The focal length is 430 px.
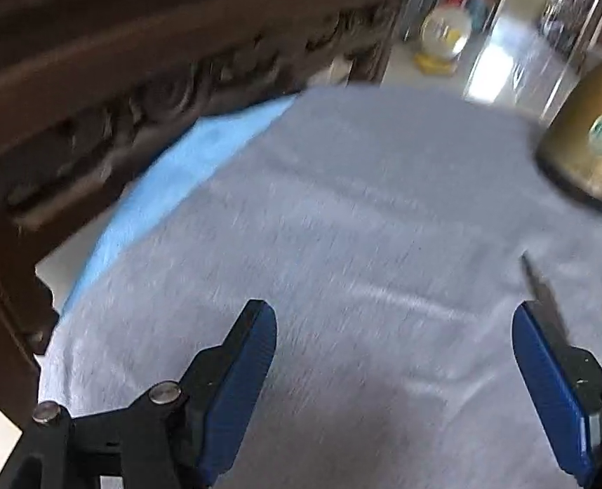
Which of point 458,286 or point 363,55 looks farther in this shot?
point 363,55

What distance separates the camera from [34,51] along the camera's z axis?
203 millimetres

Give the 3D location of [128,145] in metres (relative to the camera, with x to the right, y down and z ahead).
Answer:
(-0.151, -0.079, 0.342)

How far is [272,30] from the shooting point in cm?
43.7

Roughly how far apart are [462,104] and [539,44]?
4.238 m

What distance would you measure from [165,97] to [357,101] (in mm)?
263

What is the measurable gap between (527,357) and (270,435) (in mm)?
168

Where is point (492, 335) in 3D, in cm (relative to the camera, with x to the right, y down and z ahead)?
(14.0, 7.2, 29.5)

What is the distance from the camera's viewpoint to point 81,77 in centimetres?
24.6

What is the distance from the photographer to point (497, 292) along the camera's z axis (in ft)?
1.076

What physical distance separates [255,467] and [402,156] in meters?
0.350

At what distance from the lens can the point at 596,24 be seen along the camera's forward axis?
10.634ft

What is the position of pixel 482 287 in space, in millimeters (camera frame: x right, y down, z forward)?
(146, 37, 330)

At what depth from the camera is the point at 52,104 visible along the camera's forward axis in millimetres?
236

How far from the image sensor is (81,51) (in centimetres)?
23.5

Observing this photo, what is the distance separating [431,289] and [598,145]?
0.976 ft

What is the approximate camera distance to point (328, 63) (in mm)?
638

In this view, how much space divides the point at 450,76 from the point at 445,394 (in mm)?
2604

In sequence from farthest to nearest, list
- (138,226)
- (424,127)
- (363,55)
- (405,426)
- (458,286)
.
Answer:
(363,55), (424,127), (458,286), (138,226), (405,426)

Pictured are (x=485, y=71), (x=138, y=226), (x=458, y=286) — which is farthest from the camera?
(x=485, y=71)

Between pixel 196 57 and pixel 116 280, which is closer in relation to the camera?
pixel 116 280

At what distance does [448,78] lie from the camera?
238.7 centimetres

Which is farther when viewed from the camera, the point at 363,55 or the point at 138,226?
the point at 363,55
